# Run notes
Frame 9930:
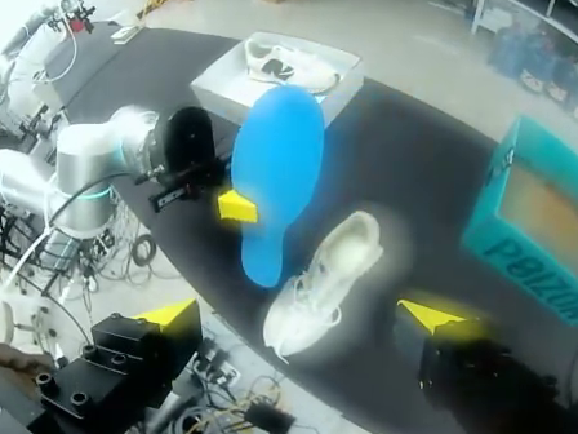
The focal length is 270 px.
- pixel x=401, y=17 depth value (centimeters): 195.4
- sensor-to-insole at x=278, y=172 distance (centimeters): 21.7
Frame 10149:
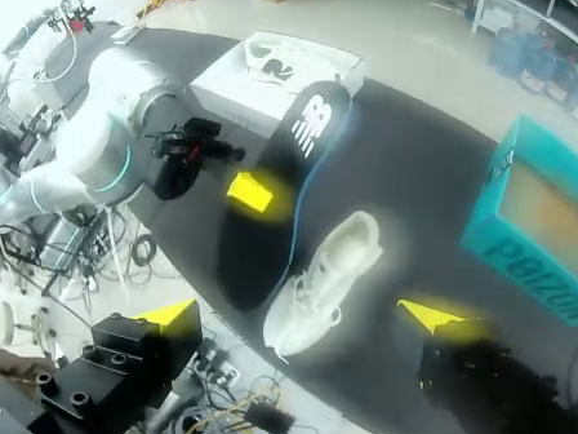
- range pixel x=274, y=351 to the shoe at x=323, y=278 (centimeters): 20.3
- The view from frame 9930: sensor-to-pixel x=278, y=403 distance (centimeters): 96.6
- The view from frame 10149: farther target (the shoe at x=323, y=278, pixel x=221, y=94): pixel x=221, y=94
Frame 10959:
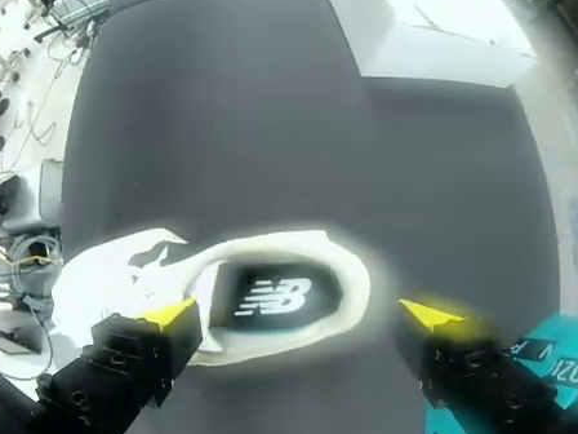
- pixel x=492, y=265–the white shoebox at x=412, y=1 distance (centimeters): 43.8
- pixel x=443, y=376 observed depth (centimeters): 6.4
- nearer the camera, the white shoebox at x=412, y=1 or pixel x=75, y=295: pixel x=75, y=295
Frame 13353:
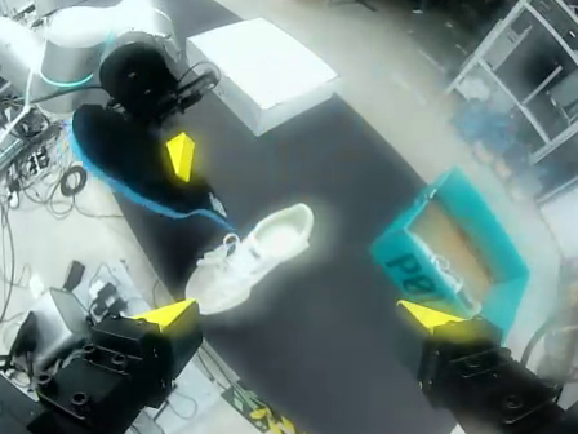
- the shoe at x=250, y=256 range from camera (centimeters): 42.7
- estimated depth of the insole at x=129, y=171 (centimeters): 14.8
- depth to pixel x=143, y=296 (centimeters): 111.7
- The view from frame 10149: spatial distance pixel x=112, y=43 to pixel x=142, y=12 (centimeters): 317.0
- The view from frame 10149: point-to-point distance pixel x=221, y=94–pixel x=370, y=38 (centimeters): 194.8
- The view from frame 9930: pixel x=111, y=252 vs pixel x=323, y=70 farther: pixel x=111, y=252
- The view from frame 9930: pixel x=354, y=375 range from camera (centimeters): 42.5
